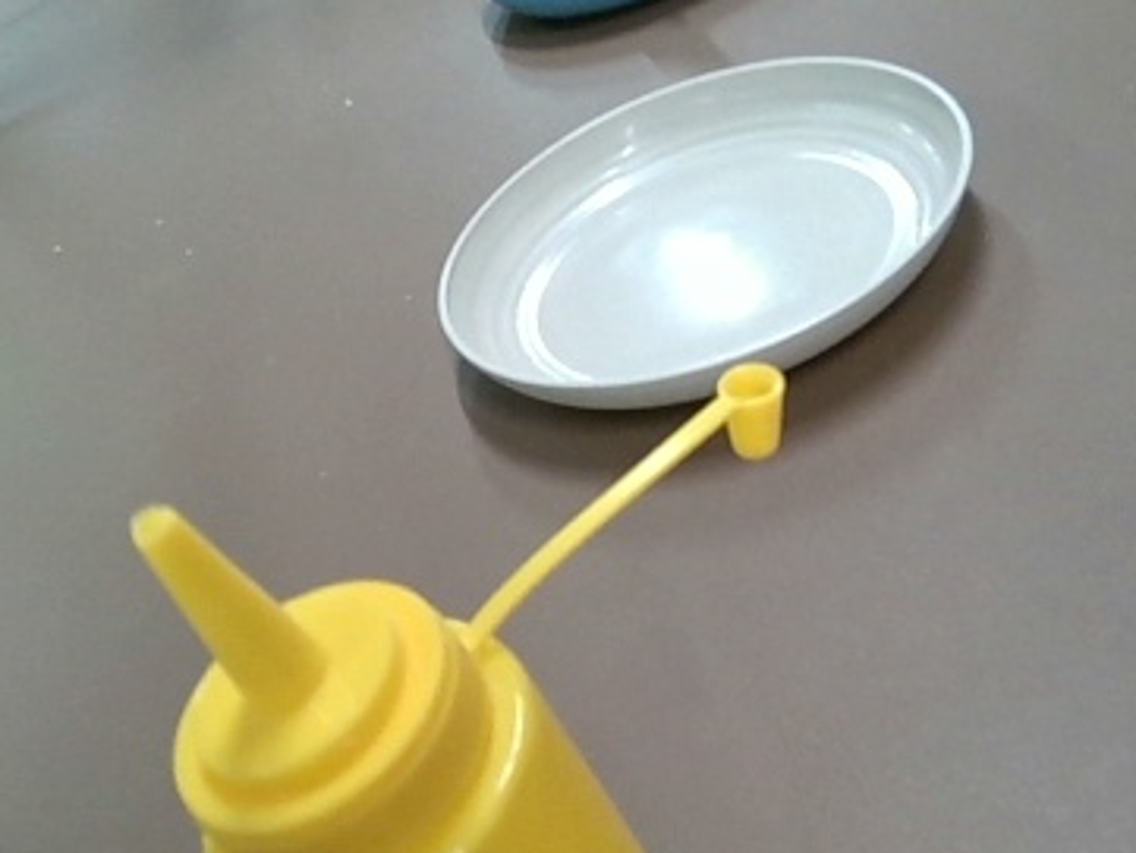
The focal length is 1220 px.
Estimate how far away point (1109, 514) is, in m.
0.314
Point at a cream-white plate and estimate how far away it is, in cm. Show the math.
Location: (744, 215)
Edge pixels: (443, 327), (971, 140)
Size in pixels = √((971 - 443)² + (327 - 140)²) = 560 px
Physical size ≈ 19.7 cm
Depth = focal length · physical size / size in pixels = 1220 · 19.7 / 560 = 42.9 cm
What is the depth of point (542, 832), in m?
0.149
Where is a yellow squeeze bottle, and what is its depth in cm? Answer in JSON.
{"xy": [394, 797], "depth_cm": 13.6}
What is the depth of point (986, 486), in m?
0.336
